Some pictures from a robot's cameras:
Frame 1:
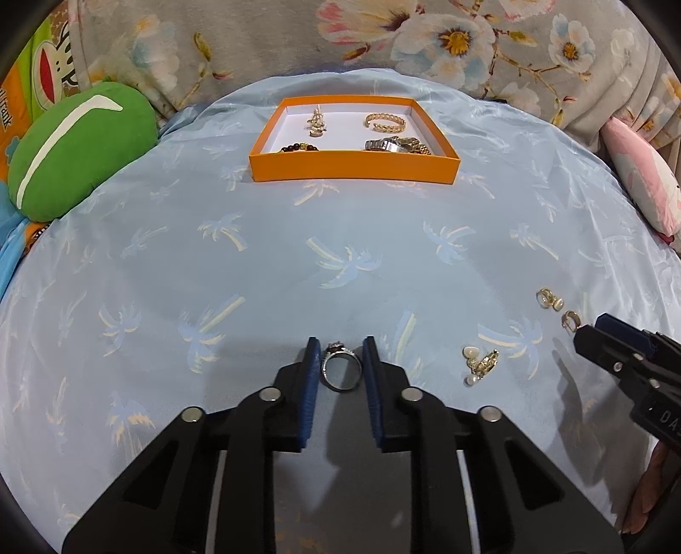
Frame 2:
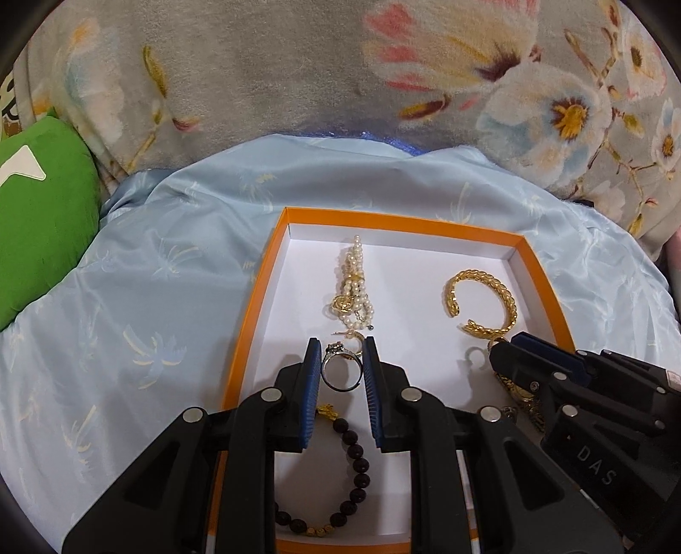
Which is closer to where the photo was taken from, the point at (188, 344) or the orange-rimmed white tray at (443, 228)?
the point at (188, 344)
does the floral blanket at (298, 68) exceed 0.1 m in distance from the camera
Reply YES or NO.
YES
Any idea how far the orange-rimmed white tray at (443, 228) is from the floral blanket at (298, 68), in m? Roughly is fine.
0.20 m
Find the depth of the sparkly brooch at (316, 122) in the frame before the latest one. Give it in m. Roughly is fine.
0.32 m
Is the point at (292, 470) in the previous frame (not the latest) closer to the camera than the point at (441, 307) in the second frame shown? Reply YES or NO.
YES
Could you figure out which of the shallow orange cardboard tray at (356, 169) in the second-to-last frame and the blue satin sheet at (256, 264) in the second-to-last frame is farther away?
the shallow orange cardboard tray
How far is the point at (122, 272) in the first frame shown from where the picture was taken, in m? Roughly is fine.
0.16 m
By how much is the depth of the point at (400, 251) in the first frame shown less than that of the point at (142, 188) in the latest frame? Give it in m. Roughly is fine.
0.08 m
